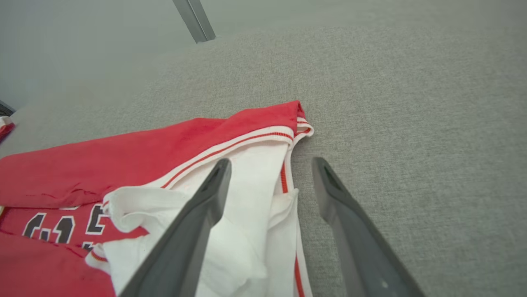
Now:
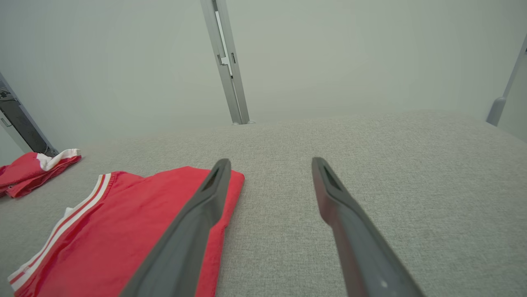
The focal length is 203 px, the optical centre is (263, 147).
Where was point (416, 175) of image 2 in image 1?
[420, 98]
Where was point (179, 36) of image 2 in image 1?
out of view
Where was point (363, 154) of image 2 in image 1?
[344, 70]
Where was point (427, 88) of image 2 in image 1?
out of view
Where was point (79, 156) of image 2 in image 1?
[10, 124]
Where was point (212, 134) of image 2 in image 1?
[149, 67]
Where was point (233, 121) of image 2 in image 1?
[196, 41]
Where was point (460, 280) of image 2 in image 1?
[468, 277]
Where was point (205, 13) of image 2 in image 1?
out of view
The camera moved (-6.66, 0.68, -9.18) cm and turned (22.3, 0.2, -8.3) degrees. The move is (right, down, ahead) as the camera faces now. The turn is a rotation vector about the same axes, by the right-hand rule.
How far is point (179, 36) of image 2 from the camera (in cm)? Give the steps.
Match in image 1: out of view, so can't triangulate
Estimated depth ≈ 70.2 cm
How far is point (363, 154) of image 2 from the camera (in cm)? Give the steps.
Match in image 1: (344, 70)
Lens distortion: small
Without the rotation = (344, 70) rotated by (-22.3, -0.2, 8.3) degrees = (343, 164)
Disparity in x = 343 - 363 = -20 px
Pixels from centre = 343 - 263 = 80 px
Depth = (focal length * move right - pixels from centre * move ahead) / disparity = (203 * (-6.66) - 80 * (-9.18)) / (-20) = (-1351.98 - (-734.4)) / (-20) = -617.58 / (-20) = 30.9 cm
